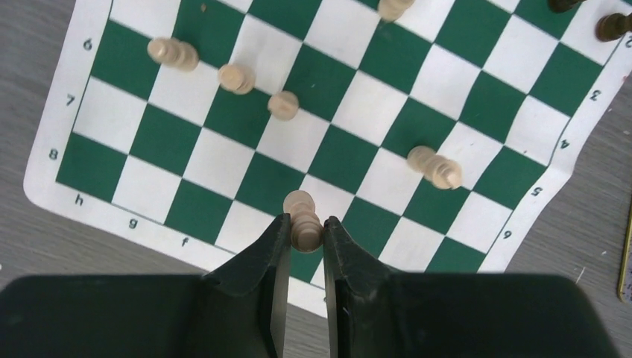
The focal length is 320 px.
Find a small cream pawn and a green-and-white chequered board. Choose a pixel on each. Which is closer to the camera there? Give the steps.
Small cream pawn: pixel (305, 234), depth ≈ 13.0 cm
Green-and-white chequered board: pixel (484, 80), depth ≈ 20.9 cm
Depths: 13.0 < 20.9
Closer: small cream pawn
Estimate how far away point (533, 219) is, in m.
0.23
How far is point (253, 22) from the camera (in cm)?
19.4
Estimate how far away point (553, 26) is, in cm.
20.3
